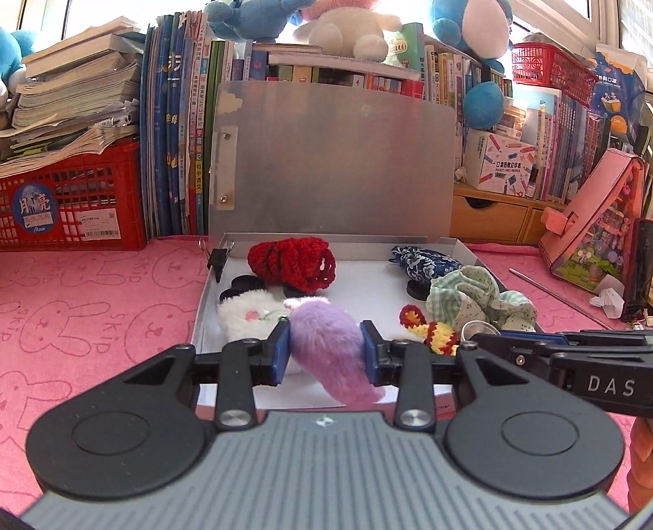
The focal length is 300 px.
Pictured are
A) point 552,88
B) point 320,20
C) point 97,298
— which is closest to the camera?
point 97,298

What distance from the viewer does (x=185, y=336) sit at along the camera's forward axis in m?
0.232

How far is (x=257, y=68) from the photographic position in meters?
0.322

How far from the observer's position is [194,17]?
0.246 metres

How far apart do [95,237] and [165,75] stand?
0.743 feet

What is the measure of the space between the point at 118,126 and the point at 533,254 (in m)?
0.642

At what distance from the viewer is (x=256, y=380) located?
0.095m

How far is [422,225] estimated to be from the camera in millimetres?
394

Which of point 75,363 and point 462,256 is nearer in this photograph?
point 75,363

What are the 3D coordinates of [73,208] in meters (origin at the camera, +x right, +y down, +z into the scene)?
(-0.334, -0.064, 0.297)

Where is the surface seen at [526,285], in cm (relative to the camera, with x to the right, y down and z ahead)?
(29.0, 4.2, 37.3)

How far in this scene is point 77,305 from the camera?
0.232 meters

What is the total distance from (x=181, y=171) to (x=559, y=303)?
0.540 meters

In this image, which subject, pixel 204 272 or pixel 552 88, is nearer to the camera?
pixel 204 272

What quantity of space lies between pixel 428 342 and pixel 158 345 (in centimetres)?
22.5

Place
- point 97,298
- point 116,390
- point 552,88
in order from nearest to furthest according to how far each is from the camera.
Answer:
point 116,390 < point 97,298 < point 552,88

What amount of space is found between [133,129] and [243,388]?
343 mm

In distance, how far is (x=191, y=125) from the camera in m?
0.319

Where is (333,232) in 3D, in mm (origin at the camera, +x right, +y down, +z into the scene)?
(9, -30, 381)

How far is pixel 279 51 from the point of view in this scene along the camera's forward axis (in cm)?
32.1

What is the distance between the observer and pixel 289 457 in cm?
4.9

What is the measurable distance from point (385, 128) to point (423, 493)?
1.274ft
